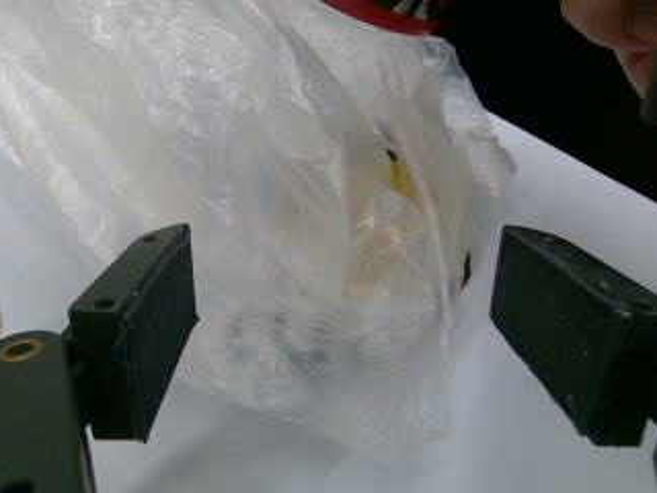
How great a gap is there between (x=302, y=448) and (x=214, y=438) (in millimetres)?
27

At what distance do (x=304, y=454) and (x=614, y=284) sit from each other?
0.098 meters

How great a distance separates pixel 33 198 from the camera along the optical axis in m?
0.176

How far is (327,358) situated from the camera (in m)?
0.154

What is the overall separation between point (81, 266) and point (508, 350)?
17.3 centimetres

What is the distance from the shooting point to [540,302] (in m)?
0.089

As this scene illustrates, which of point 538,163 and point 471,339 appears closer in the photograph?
point 471,339

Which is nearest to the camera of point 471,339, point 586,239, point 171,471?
point 171,471

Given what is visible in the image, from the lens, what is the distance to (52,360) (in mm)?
59

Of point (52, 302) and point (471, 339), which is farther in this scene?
point (471, 339)

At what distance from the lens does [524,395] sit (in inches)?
6.88

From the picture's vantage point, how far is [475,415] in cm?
16.3

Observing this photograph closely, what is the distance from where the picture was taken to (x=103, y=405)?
0.221 ft

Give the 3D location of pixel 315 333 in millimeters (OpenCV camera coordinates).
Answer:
(-5, 31, 159)

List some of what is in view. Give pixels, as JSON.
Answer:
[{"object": "bag", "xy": [276, 206]}]

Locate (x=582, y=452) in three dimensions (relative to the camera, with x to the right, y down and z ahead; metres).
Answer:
(0.089, 0.073, 0.162)

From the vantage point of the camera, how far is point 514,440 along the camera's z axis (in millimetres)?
159
